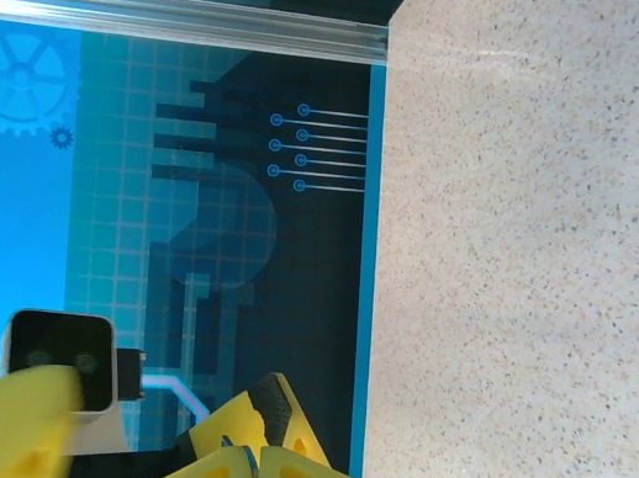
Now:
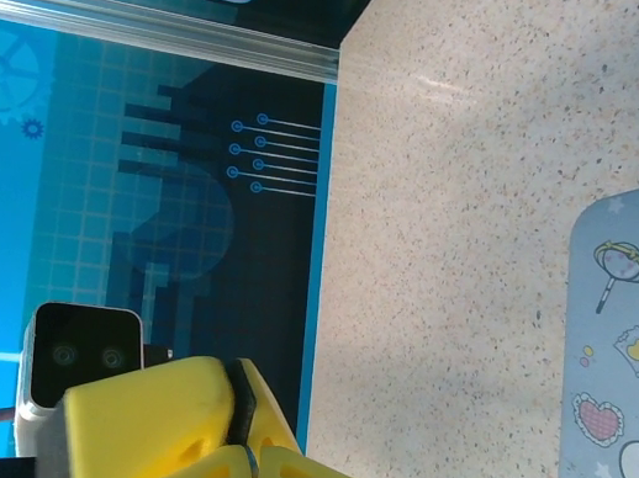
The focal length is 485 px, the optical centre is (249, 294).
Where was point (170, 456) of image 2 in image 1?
moved
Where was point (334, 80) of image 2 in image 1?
[383, 61]
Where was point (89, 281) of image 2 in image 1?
[128, 295]
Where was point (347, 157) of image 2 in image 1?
[401, 151]
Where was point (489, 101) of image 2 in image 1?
[593, 97]
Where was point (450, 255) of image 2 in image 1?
[540, 283]
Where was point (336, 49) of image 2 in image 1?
[384, 26]
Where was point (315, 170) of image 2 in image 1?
[363, 163]
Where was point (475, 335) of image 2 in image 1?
[577, 386]
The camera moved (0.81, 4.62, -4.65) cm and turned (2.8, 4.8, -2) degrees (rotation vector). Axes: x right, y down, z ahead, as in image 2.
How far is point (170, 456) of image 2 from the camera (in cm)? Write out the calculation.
Same point in image 1: it moved, so can't triangulate
Depth ≈ 9.5 cm
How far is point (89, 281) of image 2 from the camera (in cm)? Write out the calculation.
Same point in image 1: (128, 295)
Lens distortion: small
Corrected for the turn = (128, 295) rotated by (-2.8, -4.8, 2) degrees = (83, 314)
Shift in y = 314 - 281 = 33 px
Pixels from centre = 314 - 294 = 20 px
Depth = (focal length * move down - pixels from centre * move ahead) / shift = (485 * 4.62 - 20 * (-4.65)) / 33 = (2240.7 - (-93)) / 33 = 2333.7 / 33 = 70.7 cm
